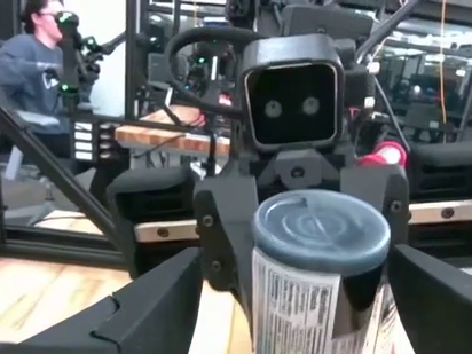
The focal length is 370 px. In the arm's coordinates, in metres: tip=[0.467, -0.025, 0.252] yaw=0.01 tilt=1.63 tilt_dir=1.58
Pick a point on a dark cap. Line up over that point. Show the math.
Dark cap: pixel (320, 234)
Where the gripper would land: (306, 266)
Offset right in the image ≈ -0.001 m
Offset up in the image ≈ -0.021 m, after correcting for the viewing angle (in raw pixels, the point is above the landing spot)
Image right, in the arm's axes = (cos(yaw), sin(yaw)) = (cos(0.01), sin(0.01)) = (1.000, 0.010)
Image up, in the arm's axes = (-sin(yaw), cos(yaw)) = (-0.010, 1.000)
Move = offset right × image right + offset up × image up = -0.001 × (1.000, 0.010) + (-0.021) × (-0.010, 1.000) = (-0.001, -0.021) m
Goal = tip + move = (0.467, -0.025) + (-0.001, -0.021) = (0.466, -0.046) m
Length of the move = √((-0.001)² + (-0.021)²) = 0.021 m
Lined up to begin with (within 0.02 m)? 0.021 ≥ 0.02, so no
